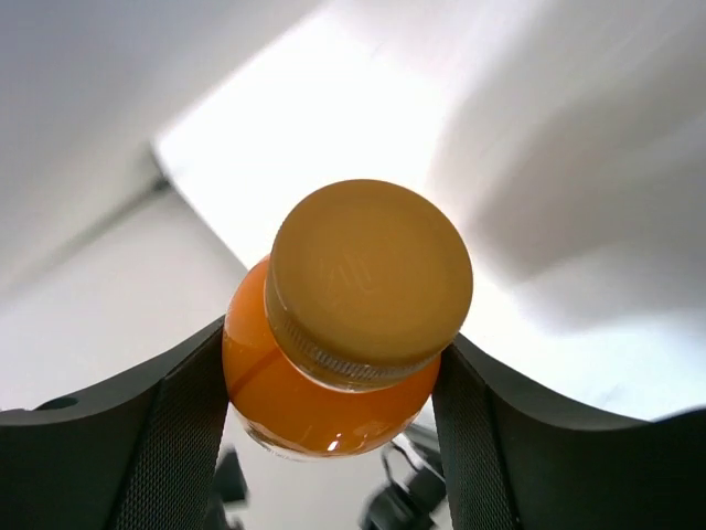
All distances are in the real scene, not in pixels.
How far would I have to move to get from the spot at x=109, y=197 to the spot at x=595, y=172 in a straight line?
About 1.001 m.
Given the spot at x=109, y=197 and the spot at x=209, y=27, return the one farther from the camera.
The spot at x=109, y=197.
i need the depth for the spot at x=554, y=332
About 0.200 m.
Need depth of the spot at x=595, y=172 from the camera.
About 0.126 m.
